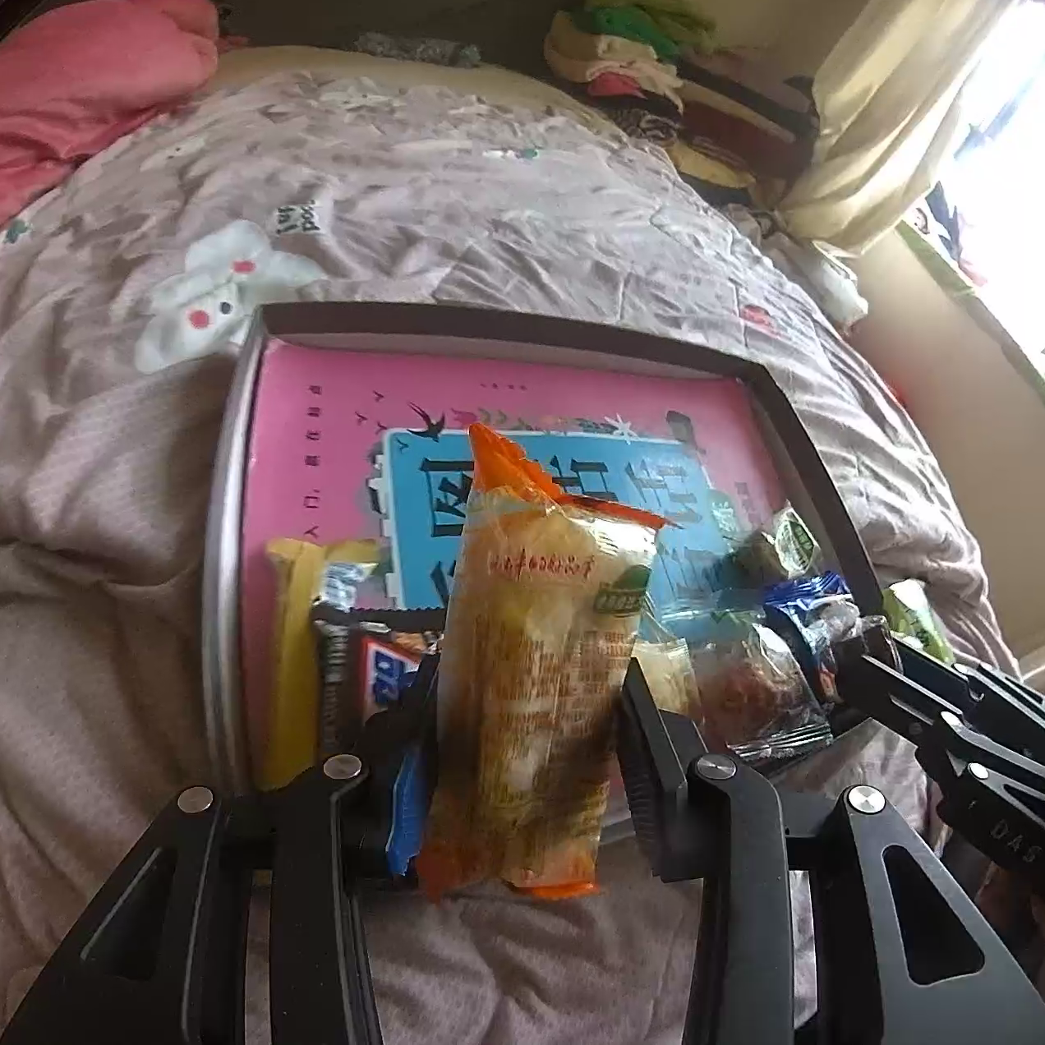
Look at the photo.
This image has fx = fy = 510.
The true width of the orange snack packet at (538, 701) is 3 centimetres.
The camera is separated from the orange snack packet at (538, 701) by 9 centimetres.
